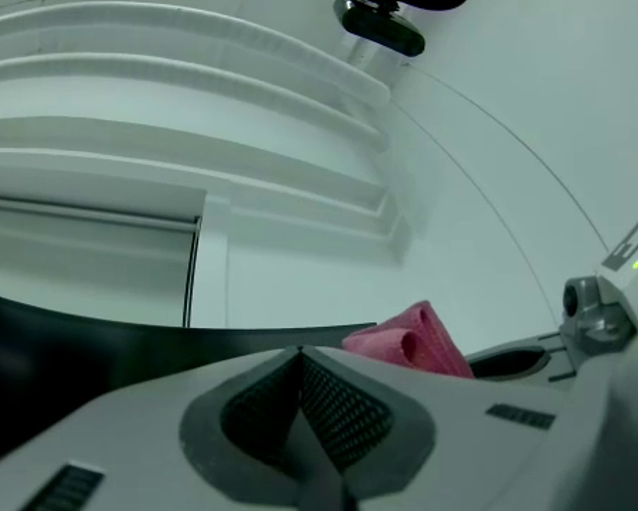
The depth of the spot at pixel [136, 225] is seventy centimetres.
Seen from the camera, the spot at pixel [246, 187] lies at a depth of eighty-six centimetres.
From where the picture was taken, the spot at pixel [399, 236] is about one hundred seventeen centimetres away.
